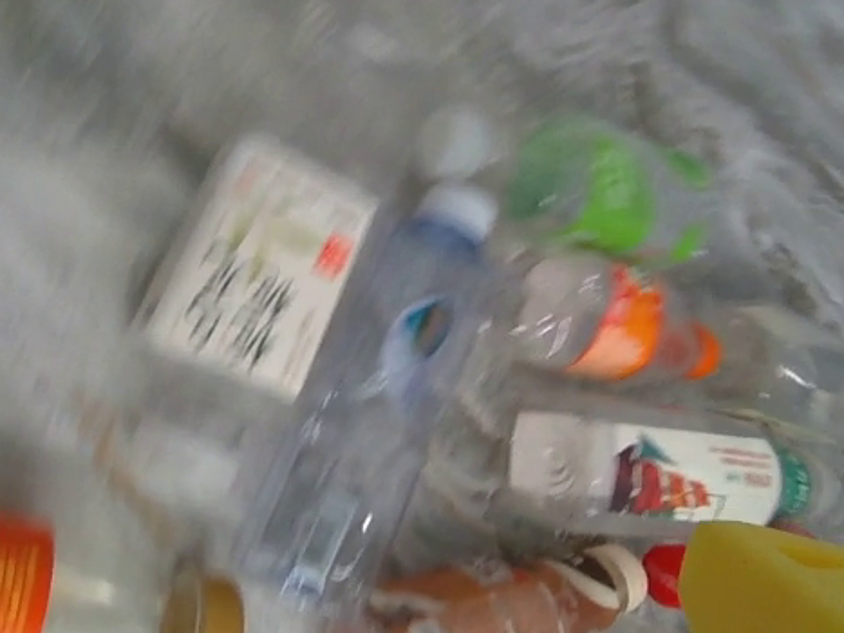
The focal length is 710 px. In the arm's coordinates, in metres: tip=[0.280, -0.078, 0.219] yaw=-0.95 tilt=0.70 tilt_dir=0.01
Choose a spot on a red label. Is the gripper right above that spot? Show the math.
Red label: at (13, 547)
Where the gripper would land: (98, 437)
Gap right in the image ~ -0.031 m
Gap up in the image ~ -0.030 m
Image right, in the arm's axes = (cos(yaw), sin(yaw)) = (cos(-0.95), sin(-0.95)) = (0.582, -0.813)
Image up, in the arm's axes = (-sin(yaw), cos(yaw)) = (0.813, 0.582)
Move = gap right * image right + gap up * image up = -0.031 * (0.582, -0.813) + (-0.030) * (0.813, 0.582) = (-0.042, 0.008) m
Goal = tip + move = (0.280, -0.078) + (-0.042, 0.008) = (0.238, -0.070) m
Distance to move = sqrt((-0.042)**2 + 0.008**2) = 0.043 m
Lined up (within 0.02 m)? 0.043 >= 0.02, so no
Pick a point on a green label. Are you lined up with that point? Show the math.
Green label: at (797, 478)
Where the gripper would land: (98, 437)
Gap right in the image ~ 0.349 m
Gap up in the image ~ -0.031 m
Image right, in the arm's axes = (cos(yaw), sin(yaw)) = (cos(-0.95), sin(-0.95)) = (0.582, -0.813)
Image up, in the arm's axes = (-sin(yaw), cos(yaw)) = (0.813, 0.582)
Move = gap right * image right + gap up * image up = 0.349 * (0.582, -0.813) + (-0.031) * (0.813, 0.582) = (0.178, -0.302) m
Goal = tip + move = (0.280, -0.078) + (0.178, -0.302) = (0.458, -0.380) m
Distance to move = sqrt(0.178**2 + (-0.302)**2) = 0.351 m
Lined up (within 0.02 m)? 0.351 >= 0.02, so no
